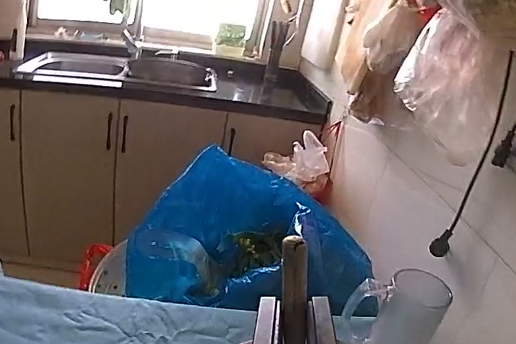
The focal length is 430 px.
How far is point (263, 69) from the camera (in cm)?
188.0
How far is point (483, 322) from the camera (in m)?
0.626
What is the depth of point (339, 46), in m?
1.416
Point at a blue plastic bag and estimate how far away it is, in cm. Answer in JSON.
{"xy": [223, 197], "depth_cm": 80.9}
